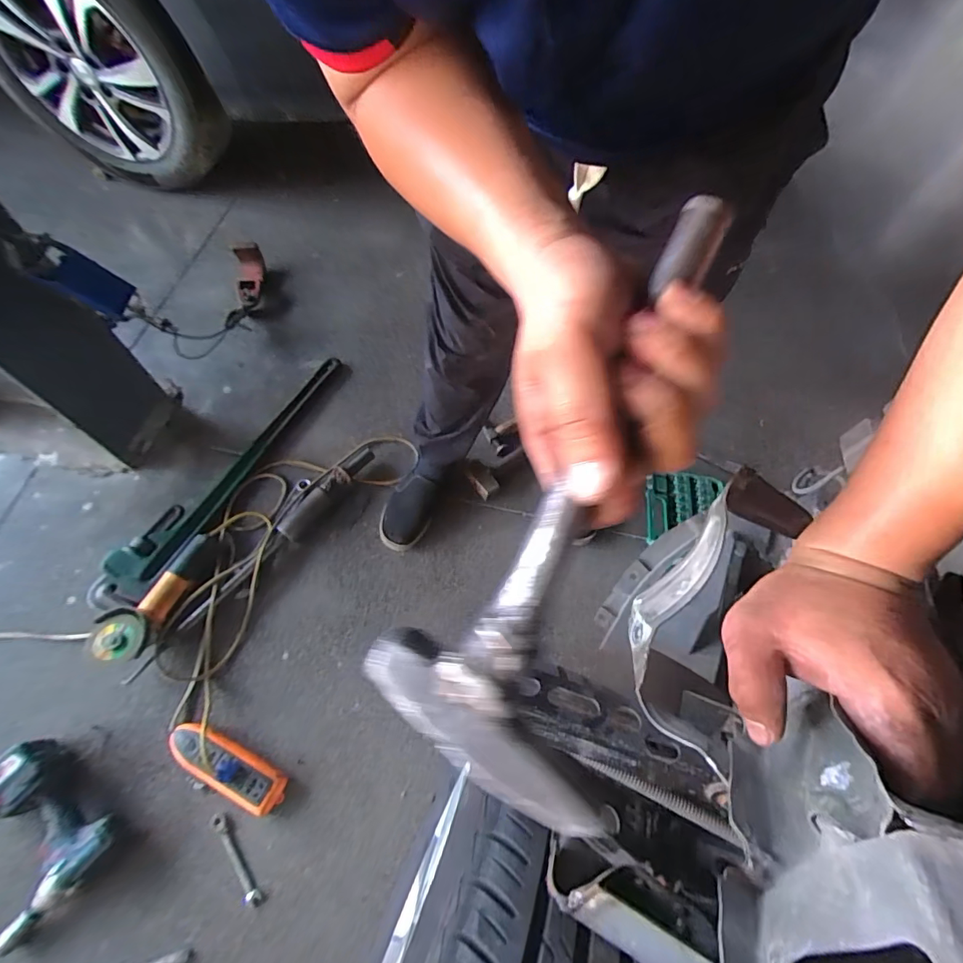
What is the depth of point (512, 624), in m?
0.19
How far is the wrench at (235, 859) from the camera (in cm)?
80.9
